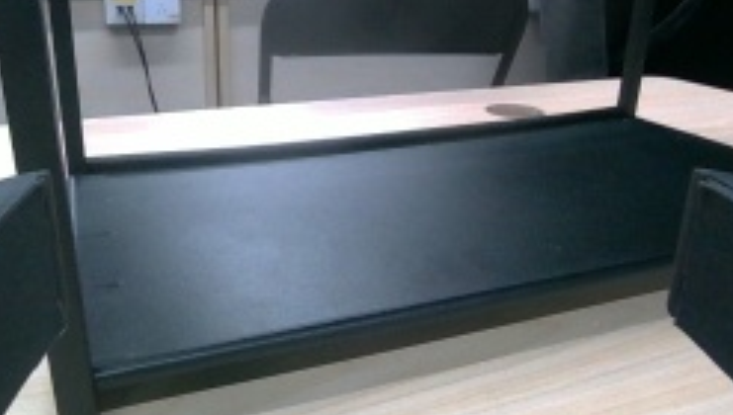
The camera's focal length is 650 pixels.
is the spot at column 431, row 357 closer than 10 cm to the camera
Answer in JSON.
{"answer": false}
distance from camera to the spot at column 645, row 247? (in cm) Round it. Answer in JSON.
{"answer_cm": 30}
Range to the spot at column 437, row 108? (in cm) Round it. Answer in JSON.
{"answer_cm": 56}
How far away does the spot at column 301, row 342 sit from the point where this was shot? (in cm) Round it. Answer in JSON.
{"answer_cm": 22}
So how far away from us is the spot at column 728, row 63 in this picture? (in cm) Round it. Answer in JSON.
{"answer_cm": 158}
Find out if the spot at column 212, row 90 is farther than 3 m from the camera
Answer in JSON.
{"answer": false}
